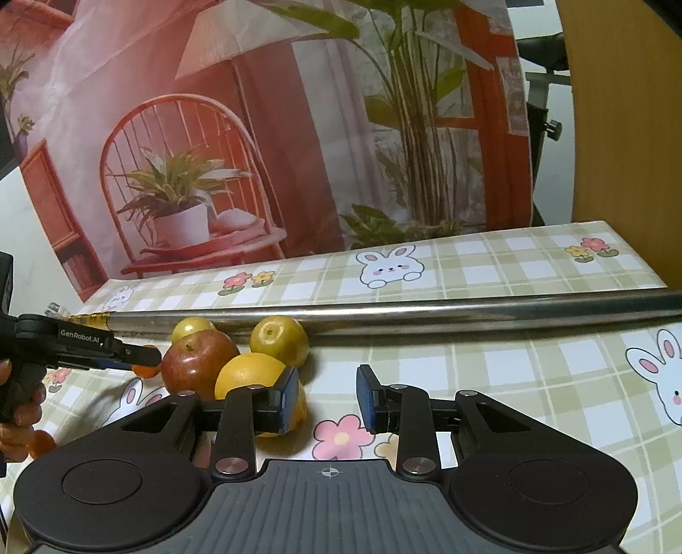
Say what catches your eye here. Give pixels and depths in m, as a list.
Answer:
- worktop [489,362]: 0.210 m
- backdrop [298,127]: 0.501 m

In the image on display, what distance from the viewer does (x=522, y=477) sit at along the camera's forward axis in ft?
0.154

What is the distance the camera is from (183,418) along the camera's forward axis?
74 mm

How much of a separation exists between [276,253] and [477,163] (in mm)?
438

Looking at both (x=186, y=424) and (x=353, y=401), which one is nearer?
(x=186, y=424)

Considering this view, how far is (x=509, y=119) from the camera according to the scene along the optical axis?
0.430 metres

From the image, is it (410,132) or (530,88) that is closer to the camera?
(410,132)

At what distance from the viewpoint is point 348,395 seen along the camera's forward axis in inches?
8.82

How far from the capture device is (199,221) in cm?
62.6

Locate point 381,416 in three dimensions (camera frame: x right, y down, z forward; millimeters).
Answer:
(18, 38, 97)

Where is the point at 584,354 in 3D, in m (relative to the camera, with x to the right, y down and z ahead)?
(0.198, 0.043, 0.183)

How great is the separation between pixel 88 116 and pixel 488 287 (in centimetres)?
82.0

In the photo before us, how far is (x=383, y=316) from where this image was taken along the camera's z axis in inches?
9.78

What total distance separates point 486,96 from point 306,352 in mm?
514

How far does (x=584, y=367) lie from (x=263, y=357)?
0.768 ft

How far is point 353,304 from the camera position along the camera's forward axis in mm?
263

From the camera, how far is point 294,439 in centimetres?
20.3

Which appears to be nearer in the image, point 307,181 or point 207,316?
point 207,316
